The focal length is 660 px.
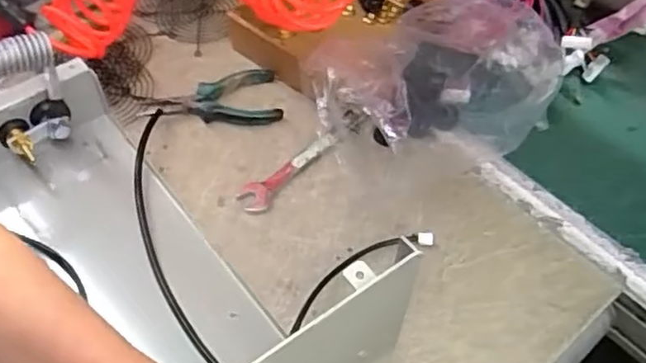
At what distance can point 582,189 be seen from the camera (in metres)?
0.700

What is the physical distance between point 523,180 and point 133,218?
0.417m

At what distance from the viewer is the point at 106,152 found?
68.6cm

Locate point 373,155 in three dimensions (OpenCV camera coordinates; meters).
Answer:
(0.055, -0.028, 0.710)

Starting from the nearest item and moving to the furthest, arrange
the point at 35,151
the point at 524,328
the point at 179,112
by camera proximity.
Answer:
the point at 524,328
the point at 35,151
the point at 179,112

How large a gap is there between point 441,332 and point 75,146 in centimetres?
41.5

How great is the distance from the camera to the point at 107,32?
0.816 meters

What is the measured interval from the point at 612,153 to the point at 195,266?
0.471 meters

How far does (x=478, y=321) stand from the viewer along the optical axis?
60.1 centimetres

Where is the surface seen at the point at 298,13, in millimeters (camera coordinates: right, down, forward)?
(-23, -160, 635)

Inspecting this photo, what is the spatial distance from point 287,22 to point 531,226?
320 mm

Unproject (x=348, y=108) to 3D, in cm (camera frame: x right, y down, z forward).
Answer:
(2.7, -7.9, 71.8)

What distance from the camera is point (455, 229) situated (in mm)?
659

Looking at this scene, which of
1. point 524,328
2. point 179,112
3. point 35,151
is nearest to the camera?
point 524,328

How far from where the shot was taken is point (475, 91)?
2.510ft

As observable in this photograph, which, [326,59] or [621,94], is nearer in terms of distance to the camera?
[326,59]

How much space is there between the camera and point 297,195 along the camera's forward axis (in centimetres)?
68.3

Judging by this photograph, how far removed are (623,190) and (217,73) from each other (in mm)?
474

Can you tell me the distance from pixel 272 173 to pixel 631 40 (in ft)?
1.625

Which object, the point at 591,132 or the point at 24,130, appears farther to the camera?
the point at 591,132

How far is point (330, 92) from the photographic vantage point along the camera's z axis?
70.7cm

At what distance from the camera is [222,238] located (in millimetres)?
652

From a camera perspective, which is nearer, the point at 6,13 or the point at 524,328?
the point at 524,328
